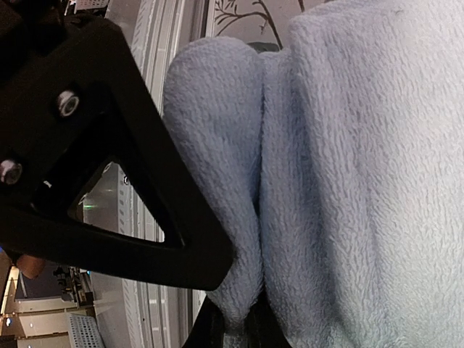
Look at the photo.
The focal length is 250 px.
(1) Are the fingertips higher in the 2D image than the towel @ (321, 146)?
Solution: No
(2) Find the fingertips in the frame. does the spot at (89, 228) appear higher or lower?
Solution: Higher
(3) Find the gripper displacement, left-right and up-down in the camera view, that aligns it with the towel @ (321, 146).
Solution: Right: 2.3 centimeters and up: 6.6 centimeters
